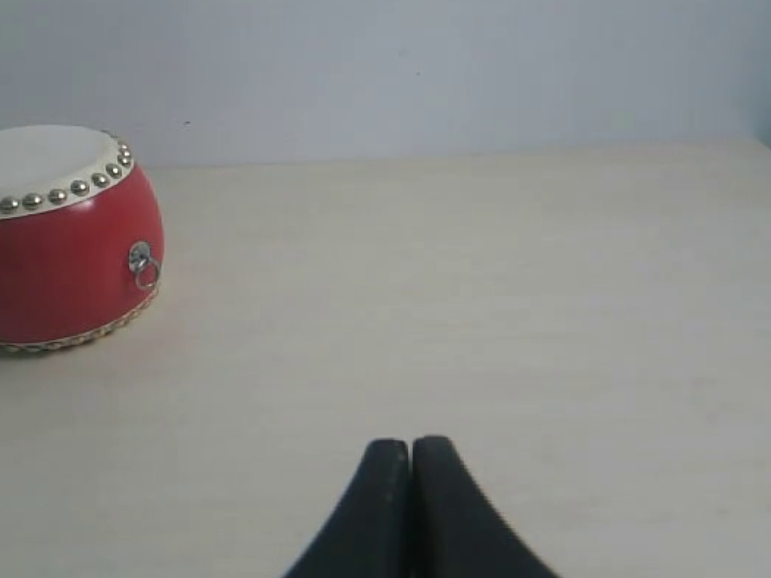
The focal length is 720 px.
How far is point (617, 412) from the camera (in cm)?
38.9
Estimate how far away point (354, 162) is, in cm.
68.5
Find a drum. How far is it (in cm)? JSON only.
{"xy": [34, 248], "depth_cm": 38.5}
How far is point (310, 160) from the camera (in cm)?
68.7
